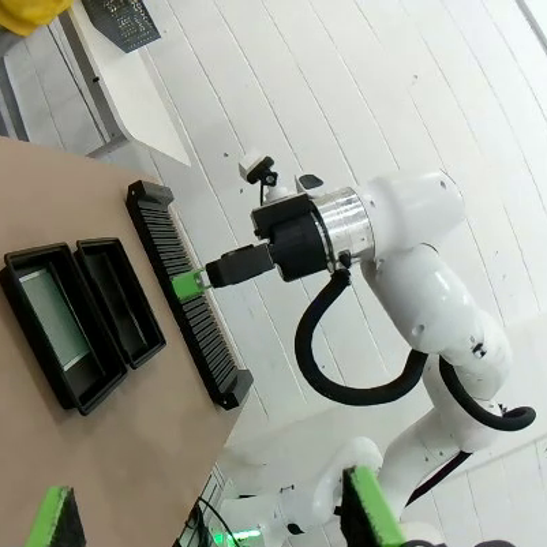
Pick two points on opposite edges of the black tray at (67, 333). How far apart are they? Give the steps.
Physical size ≈ 18.9 cm
Edge pixels: (26, 250), (101, 400)
Size in pixels = √((101 − 26)² + (400 − 250)²) = 168 px
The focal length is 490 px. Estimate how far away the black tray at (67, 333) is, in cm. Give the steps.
Distance from the camera = focal length × physical size / size in pixels = 490 × 18.9 / 168 = 55.1 cm
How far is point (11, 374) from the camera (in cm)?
45.8
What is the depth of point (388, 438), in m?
2.05
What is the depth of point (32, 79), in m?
2.13
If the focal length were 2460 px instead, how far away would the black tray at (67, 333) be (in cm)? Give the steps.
Distance from the camera = focal length × physical size / size in pixels = 2460 × 18.9 / 168 = 276.8 cm
